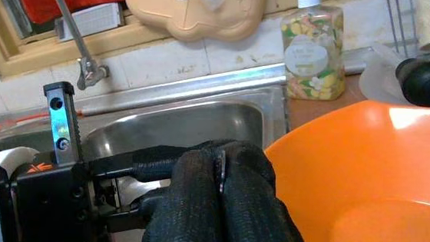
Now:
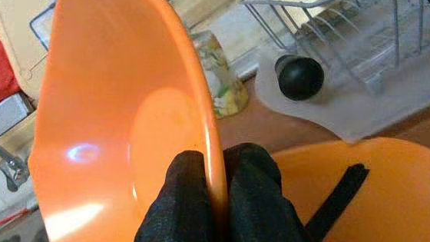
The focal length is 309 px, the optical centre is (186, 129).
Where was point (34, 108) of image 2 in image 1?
[126, 23]
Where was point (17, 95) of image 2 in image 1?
[116, 4]
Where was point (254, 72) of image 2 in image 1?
[358, 71]
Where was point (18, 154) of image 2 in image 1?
[96, 58]
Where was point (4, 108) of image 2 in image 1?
[99, 12]
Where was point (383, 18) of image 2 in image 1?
out of view
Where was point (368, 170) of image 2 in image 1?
out of view
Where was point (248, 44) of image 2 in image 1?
[362, 41]
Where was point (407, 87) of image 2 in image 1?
out of view
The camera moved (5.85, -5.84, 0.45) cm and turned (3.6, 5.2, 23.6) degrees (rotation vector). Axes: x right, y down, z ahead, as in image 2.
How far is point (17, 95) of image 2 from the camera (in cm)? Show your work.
In image 1: (116, 4)
Lens distortion: small
With the camera's turn undone = (116, 4) rotated by (-3.6, -5.2, -23.6) degrees = (47, 66)
Parallax in x = 47 - 17 = 30 px
Pixels from centre = 47 - 186 = -139 px
Depth = (focal length * move right - pixels from centre * move ahead) / parallax = (309 * 5.85 - (-139) * 0.45) / 30 = (1807.65 - (-62.55)) / 30 = 1870.2 / 30 = 62.3 cm
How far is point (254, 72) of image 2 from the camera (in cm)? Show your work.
In image 1: (358, 71)
Lens distortion: small
With the camera's turn undone = (358, 71) rotated by (-3.6, -5.2, -23.6) degrees = (290, 38)
Parallax in x = 290 - 254 = 36 px
Pixels from centre = 290 - 186 = 104 px
Depth = (focal length * move right - pixels from centre * move ahead) / parallax = (309 * 5.85 - 104 * 0.45) / 36 = (1807.65 - 46.8) / 36 = 1760.85 / 36 = 48.9 cm
